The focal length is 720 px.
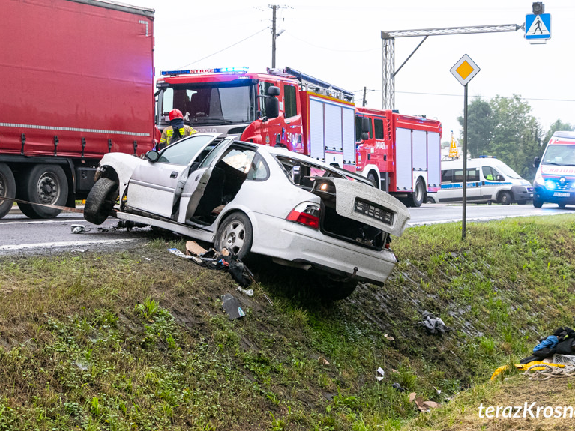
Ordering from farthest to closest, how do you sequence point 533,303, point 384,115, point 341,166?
point 384,115, point 341,166, point 533,303

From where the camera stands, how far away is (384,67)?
32.0 m

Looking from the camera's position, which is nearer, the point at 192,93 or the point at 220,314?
the point at 220,314

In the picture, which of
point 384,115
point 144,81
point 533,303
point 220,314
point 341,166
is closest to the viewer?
point 220,314

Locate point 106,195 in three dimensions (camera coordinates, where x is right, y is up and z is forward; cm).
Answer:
(-242, 27, 967)

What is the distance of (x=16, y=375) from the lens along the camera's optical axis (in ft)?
14.7

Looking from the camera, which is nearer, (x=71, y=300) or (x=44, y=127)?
(x=71, y=300)

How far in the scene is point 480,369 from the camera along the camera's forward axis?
886cm

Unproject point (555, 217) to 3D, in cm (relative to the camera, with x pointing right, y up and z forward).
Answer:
(720, -6, 1936)

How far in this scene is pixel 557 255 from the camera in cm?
1489

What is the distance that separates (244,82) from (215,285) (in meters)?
8.47

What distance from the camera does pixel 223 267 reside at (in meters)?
7.56

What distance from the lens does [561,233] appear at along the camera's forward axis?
16.4 m

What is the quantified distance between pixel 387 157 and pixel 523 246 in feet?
39.0

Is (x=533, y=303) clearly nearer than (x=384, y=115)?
Yes

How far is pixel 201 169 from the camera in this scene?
27.9 feet

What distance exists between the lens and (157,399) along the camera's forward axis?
5.00 metres

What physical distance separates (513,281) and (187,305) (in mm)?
7918

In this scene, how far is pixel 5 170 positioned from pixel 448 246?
25.8ft

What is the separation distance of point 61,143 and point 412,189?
56.0ft

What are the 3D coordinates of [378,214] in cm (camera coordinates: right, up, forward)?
(92, 2, 725)

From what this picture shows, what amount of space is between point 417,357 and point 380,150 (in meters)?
17.6

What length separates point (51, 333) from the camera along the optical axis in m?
5.05
